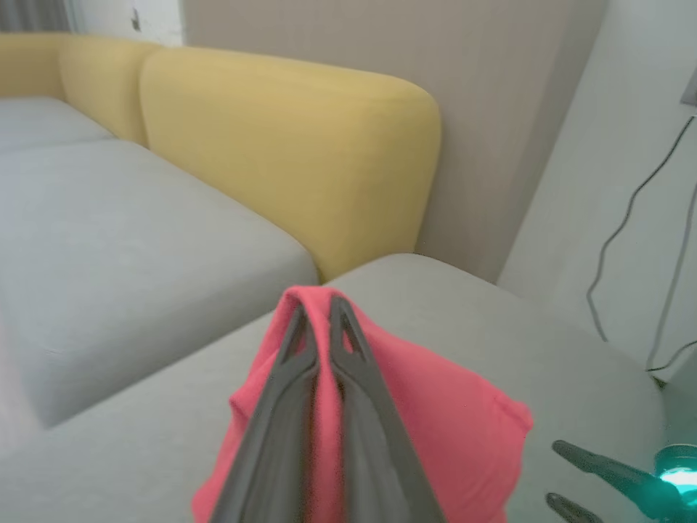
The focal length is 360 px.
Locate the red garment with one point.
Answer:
(439,415)

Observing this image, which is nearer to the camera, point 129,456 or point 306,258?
point 129,456

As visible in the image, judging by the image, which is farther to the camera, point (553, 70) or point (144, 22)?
point (144, 22)

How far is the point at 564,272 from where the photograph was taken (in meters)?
1.05

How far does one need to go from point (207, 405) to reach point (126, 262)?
1.284 ft

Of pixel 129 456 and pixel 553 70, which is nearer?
pixel 129 456

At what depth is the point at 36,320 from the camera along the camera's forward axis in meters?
0.52

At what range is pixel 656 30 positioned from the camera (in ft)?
2.56

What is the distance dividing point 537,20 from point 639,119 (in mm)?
363

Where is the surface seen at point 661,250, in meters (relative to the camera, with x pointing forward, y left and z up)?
(0.878, -0.751, 0.025)

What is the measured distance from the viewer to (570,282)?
3.443 feet

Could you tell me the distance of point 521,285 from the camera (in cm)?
114.9

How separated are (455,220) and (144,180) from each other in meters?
0.88

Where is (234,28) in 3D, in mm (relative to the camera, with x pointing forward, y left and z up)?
(1286, 417, 856)

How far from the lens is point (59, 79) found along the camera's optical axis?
2025 mm

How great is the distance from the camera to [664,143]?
82.8 cm

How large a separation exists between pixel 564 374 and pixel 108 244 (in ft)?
2.73

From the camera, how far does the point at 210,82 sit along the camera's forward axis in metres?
1.00
